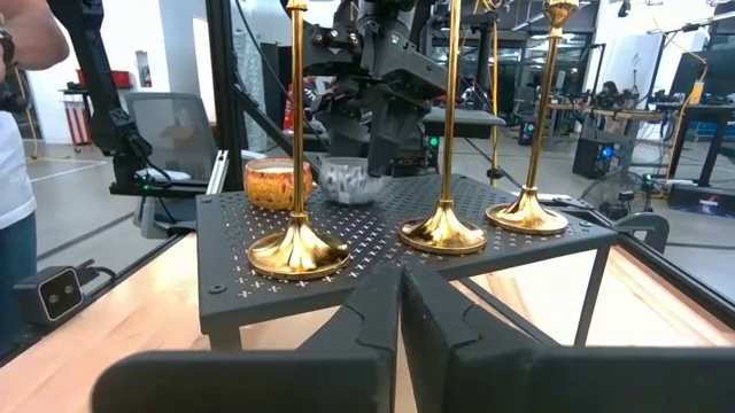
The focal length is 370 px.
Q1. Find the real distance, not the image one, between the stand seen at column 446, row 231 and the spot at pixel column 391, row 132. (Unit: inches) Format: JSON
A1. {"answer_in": 4.6}

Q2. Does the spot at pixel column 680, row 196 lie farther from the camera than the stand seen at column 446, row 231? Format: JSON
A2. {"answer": true}

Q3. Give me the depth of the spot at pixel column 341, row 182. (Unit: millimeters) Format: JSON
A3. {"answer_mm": 353}

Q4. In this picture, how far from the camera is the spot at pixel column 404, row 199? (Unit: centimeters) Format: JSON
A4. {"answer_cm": 38.6}

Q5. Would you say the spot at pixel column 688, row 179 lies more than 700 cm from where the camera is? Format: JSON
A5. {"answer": false}

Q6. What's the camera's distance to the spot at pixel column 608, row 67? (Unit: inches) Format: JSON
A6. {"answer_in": 184.4}

